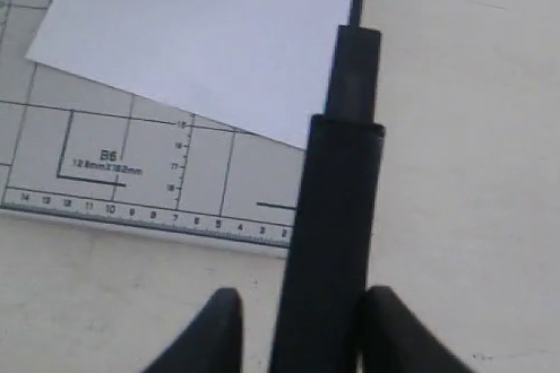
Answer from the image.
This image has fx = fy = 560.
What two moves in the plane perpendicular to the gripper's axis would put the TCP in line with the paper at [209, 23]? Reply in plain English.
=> Just 43 millimetres left and 47 millimetres up.
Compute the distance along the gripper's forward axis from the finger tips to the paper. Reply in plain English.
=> 181 millimetres forward.
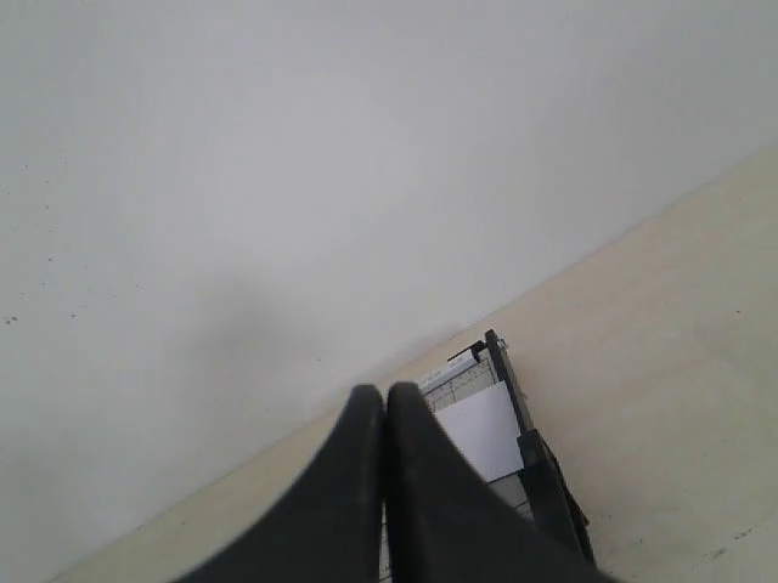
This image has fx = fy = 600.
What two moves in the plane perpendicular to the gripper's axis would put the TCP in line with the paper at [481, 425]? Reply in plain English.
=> Just 78 millimetres right and 209 millimetres down.
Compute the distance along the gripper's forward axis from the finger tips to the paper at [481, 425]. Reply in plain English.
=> 293 millimetres forward.
